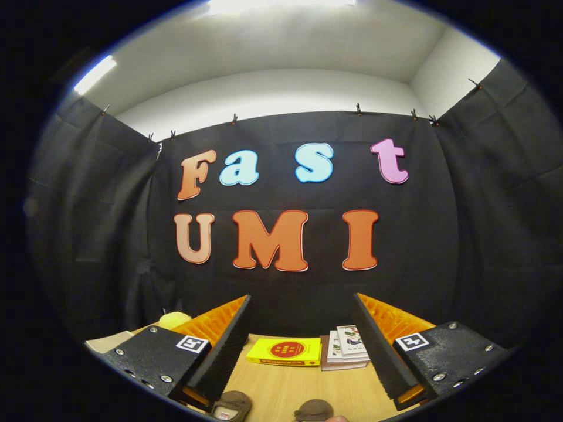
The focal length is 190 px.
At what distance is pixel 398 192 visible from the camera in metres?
0.71

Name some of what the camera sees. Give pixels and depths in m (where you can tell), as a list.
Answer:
- wooden worktop (297, 390)
- flat box (285, 351): 0.507 m

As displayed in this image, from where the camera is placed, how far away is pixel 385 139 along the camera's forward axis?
2.465 feet

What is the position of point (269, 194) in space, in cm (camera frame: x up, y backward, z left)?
(8.6, -88.5, 5.6)

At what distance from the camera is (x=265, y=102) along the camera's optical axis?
1.23 meters

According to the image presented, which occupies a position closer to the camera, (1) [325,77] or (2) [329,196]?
(2) [329,196]

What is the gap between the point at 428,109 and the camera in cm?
99.4

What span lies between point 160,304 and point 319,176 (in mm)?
1354

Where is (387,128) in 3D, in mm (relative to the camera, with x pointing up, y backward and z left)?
(477, -756, -501)

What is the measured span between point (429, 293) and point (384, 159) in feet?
2.44

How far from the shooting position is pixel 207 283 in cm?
92.5

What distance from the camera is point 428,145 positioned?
66.3cm

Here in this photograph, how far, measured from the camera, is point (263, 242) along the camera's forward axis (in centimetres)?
86.2

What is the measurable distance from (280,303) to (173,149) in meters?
1.32

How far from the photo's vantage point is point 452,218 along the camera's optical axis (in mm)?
592

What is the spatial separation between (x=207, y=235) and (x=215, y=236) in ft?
0.17

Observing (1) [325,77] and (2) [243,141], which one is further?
(1) [325,77]

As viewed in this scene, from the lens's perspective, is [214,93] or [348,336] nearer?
[348,336]
